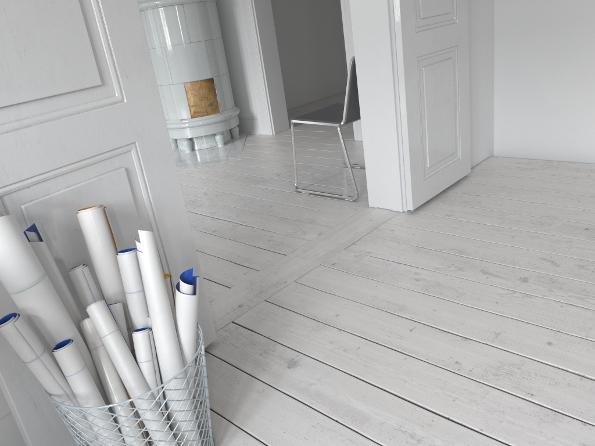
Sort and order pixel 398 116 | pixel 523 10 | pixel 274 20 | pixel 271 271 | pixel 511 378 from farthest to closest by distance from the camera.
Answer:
1. pixel 274 20
2. pixel 523 10
3. pixel 398 116
4. pixel 271 271
5. pixel 511 378

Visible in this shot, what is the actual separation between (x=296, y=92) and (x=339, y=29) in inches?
45.3

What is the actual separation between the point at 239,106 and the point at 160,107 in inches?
148

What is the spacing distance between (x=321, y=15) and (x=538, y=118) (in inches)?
155

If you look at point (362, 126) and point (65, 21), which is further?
point (362, 126)

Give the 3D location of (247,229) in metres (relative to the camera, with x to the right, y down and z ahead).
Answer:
(-0.27, 0.05, 2.82)

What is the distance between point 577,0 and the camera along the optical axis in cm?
282

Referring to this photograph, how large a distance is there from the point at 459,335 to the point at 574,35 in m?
2.12

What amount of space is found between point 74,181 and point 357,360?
0.99 meters

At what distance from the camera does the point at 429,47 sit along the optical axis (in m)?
2.54

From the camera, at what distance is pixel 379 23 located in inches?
95.1

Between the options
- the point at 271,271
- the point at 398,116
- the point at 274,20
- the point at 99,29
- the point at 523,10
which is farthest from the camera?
the point at 274,20

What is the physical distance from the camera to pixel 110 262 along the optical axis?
1305 mm

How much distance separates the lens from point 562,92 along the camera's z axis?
3039 millimetres

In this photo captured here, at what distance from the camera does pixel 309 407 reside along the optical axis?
147 cm

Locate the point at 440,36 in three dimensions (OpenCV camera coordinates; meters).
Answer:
(0.72, -0.93, 2.59)

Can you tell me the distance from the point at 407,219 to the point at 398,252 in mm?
368

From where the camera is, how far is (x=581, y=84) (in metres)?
2.96

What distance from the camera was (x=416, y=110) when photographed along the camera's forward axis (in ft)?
8.33

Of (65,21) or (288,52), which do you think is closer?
(65,21)

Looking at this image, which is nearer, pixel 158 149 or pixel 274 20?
pixel 158 149

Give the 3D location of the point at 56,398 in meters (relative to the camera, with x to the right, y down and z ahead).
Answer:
(-0.53, 0.39, 1.14)

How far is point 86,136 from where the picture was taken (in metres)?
1.33
